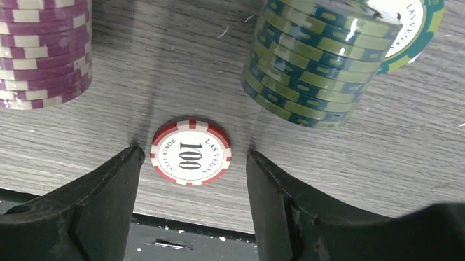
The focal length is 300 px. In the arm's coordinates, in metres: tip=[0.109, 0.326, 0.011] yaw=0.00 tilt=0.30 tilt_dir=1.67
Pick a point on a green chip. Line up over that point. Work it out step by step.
Green chip: at (330, 6)
Going straight down, the gripper lands at: (190, 156)
Offset right in the picture ≈ 0.038 m
Offset up in the picture ≈ 0.079 m
Picture right, in the arm's axes = (cos(yaw), sin(yaw)) = (cos(0.00), sin(0.00)) = (1.000, 0.000)
Picture up, in the arm's axes = (-sin(yaw), cos(yaw)) = (0.000, 1.000)
Move = offset right × picture right + offset up × picture up = 0.038 × (1.000, 0.000) + 0.079 × (0.000, 1.000) = (0.038, 0.079) m
Goal = tip + move = (0.109, 0.326) + (0.038, 0.079) = (0.147, 0.405) m
Length of the move = √(0.038² + 0.079²) = 0.088 m
Already lined up (within 0.02 m)? 0.088 ≥ 0.02, so no
